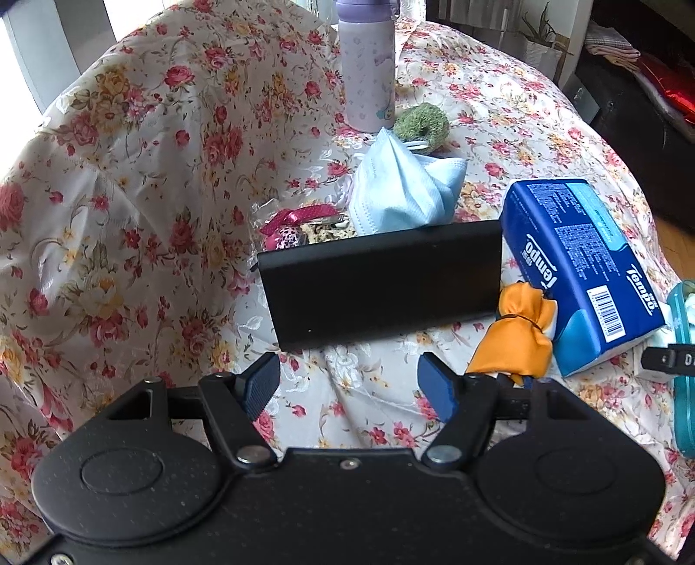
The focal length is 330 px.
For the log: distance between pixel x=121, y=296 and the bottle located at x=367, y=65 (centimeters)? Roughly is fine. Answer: 33 cm
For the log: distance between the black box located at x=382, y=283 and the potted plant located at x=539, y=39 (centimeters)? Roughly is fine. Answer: 119 cm
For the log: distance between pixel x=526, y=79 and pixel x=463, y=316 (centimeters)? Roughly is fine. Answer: 58 cm
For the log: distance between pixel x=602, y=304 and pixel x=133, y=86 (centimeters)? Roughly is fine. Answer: 37 cm
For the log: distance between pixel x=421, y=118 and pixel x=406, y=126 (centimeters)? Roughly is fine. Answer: 2 cm
